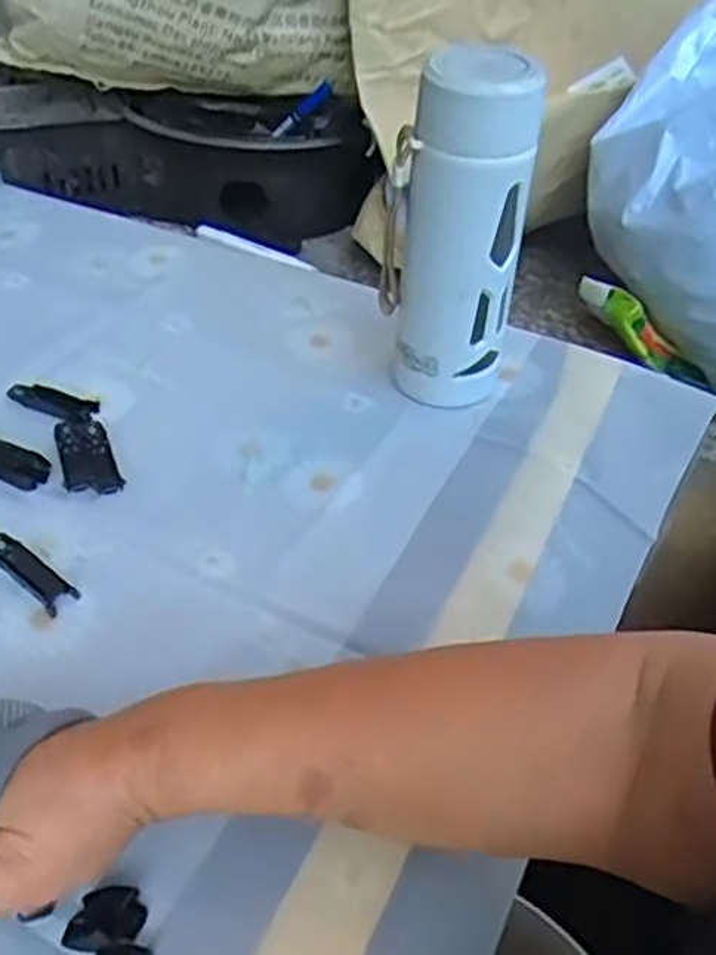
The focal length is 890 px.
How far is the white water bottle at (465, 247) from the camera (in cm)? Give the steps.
Edges: (481, 44), (420, 403)
Actual size ≈ 22.3 cm
Size in the image = sqrt((481 - 420)^2 + (403 - 44)^2) = 364 px
Depth = focal length * actual size / size in the image = 890 * 22.3 / 364 = 54.5 cm
